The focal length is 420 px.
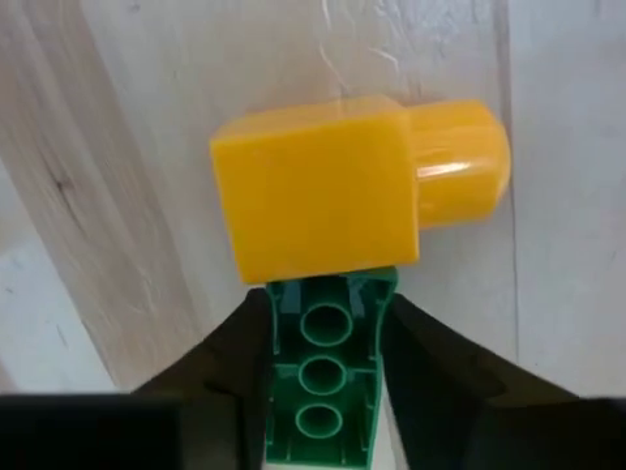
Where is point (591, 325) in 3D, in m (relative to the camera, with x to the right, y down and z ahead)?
(0.082, 0.027, 0.129)

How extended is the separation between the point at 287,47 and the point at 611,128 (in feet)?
0.264

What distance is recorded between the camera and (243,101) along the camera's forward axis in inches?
4.10

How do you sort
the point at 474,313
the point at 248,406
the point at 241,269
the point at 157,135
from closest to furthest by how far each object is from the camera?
the point at 248,406 → the point at 241,269 → the point at 157,135 → the point at 474,313

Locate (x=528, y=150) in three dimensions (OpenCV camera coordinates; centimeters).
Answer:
(5.4, -2.1, 10.9)

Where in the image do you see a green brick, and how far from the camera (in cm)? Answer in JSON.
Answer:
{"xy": [320, 359], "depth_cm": 11.0}

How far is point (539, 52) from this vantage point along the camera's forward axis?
100mm

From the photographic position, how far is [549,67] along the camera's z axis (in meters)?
0.101

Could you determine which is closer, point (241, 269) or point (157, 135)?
point (241, 269)

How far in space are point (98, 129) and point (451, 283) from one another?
0.346ft

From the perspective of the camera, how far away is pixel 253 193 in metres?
0.080

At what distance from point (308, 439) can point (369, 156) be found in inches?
3.21

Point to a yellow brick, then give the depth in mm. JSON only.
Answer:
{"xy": [346, 189], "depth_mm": 81}

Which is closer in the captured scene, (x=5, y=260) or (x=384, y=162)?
(x=384, y=162)

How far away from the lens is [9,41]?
98 millimetres

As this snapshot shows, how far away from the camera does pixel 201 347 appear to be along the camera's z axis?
0.236 ft

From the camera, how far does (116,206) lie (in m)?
0.115

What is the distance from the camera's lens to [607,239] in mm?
118
